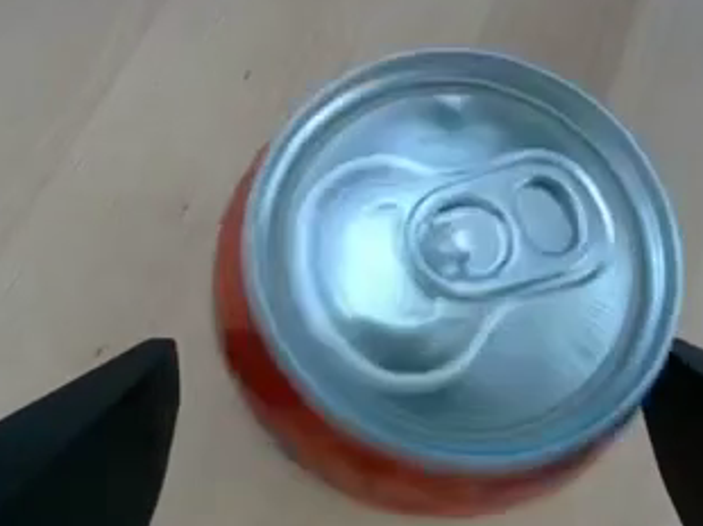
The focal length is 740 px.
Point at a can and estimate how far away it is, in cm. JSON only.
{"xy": [447, 268], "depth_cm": 9.5}
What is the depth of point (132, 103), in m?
0.216
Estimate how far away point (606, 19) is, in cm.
25.2
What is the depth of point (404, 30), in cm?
23.8
